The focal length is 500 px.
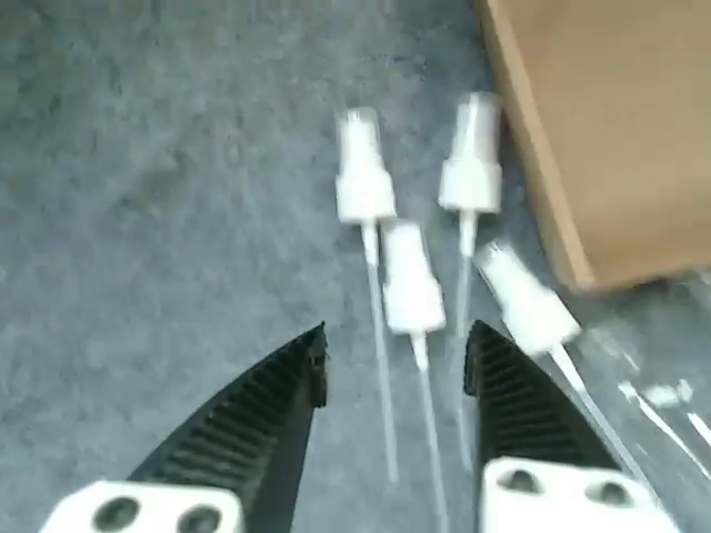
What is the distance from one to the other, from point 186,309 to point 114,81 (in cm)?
10.2

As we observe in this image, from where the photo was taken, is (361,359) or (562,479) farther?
(361,359)

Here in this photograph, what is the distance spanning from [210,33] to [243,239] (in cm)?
8.5

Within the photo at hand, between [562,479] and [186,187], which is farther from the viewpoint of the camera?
[186,187]

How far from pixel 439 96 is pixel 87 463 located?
0.232m

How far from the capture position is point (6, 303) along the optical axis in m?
0.238

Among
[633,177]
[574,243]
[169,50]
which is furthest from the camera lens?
[169,50]

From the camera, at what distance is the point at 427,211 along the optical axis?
0.199 metres

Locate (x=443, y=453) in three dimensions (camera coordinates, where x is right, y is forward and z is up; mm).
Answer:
(37, 210, -79)

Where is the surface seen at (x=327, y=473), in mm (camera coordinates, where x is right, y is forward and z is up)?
(-13, 220, -91)

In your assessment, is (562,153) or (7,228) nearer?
(562,153)

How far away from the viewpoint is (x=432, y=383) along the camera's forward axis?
20.8cm

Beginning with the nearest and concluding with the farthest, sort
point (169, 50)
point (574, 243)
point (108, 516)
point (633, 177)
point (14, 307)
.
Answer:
point (108, 516), point (574, 243), point (633, 177), point (169, 50), point (14, 307)

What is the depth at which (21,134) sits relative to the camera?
0.227 meters

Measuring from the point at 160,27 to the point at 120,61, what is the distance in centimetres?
2.3

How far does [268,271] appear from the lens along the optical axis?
0.213 metres

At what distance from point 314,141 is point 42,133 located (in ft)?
0.412

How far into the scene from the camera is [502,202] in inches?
7.55

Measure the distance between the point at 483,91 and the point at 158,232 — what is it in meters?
0.147

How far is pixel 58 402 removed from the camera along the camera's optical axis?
0.787ft

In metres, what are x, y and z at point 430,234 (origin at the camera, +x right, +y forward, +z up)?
(0.030, 0.200, 0.012)

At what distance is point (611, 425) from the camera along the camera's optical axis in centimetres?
19.7

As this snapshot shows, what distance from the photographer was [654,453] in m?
0.195
